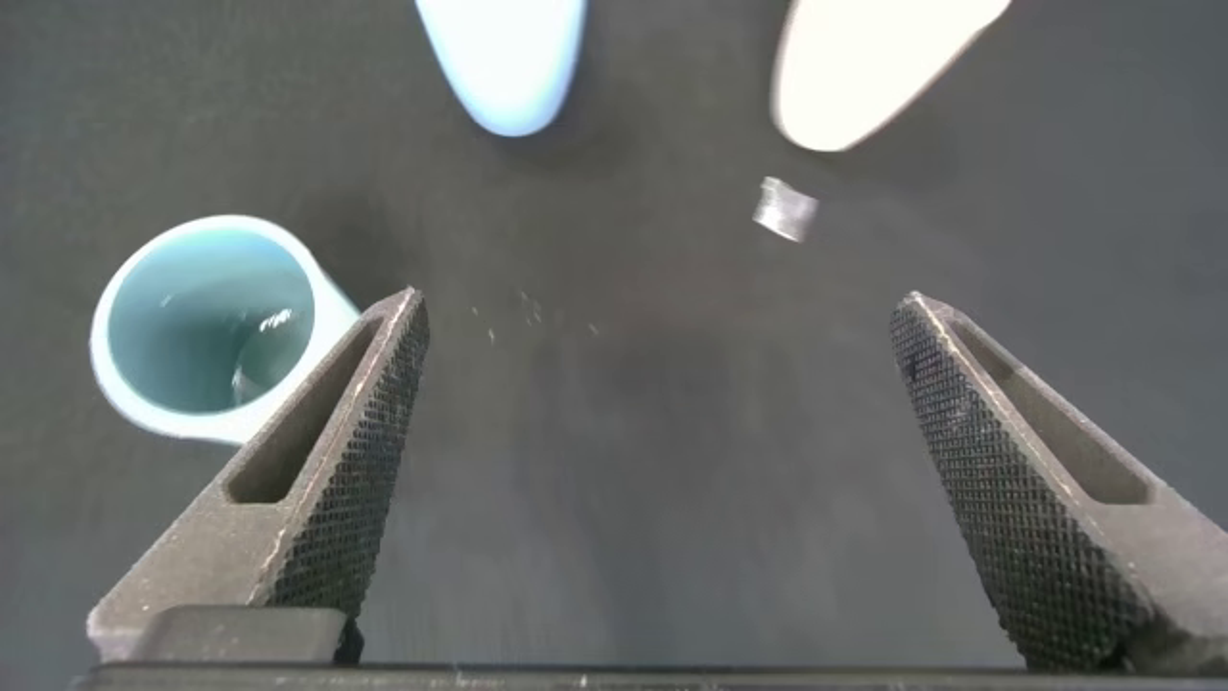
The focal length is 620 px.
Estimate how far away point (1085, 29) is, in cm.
37.5
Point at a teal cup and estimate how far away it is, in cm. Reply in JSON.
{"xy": [192, 329], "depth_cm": 23.9}
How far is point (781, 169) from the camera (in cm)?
33.5
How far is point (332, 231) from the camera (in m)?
0.32
